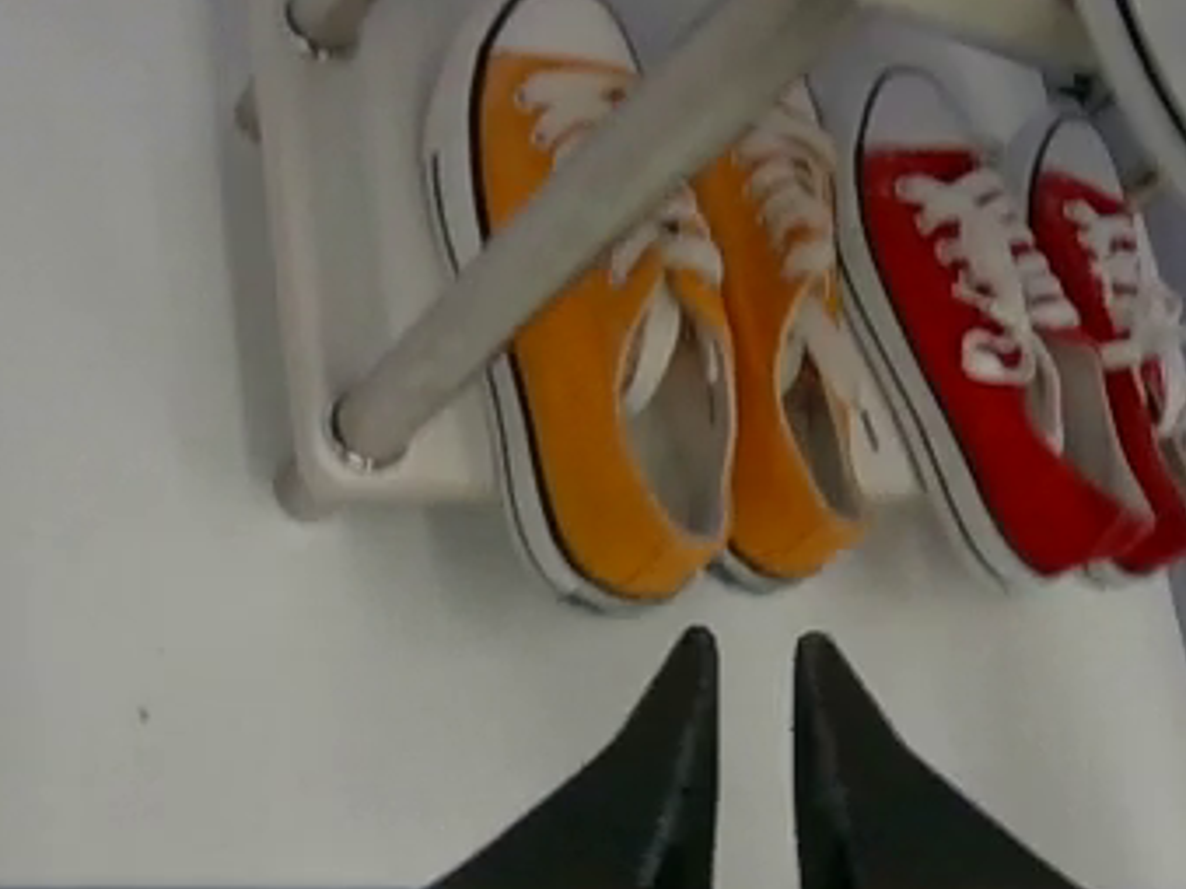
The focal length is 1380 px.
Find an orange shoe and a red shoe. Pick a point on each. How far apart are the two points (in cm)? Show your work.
Orange shoe: at (613, 390), depth: about 45.2 cm
Red shoe: at (984, 362), depth: about 58.7 cm
Gap across the image: about 14.3 cm
Depth gap = 58.7 - 45.2 = 13.5 cm
Total distance = sqrt(gap across the image^2 + depth gap^2) = sqrt(14.3^2 + 13.5^2) = 19.7 cm
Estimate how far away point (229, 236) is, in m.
0.52
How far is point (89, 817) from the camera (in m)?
0.42
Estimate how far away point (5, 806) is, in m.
0.41
